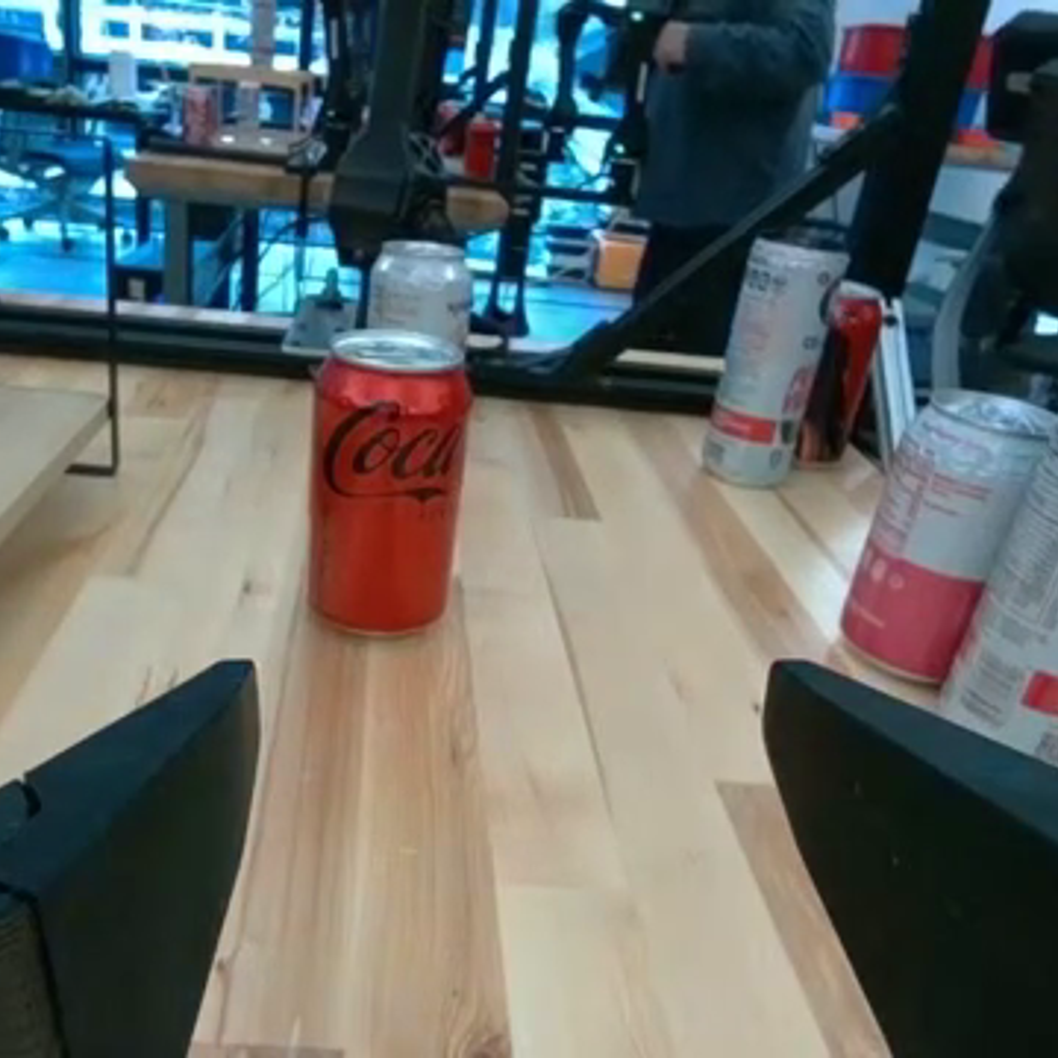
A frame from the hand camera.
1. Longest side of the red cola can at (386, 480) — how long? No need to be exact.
About 13 centimeters
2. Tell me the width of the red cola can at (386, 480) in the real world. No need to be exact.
About 6 centimeters
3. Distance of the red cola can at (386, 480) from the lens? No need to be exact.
About 37 centimeters
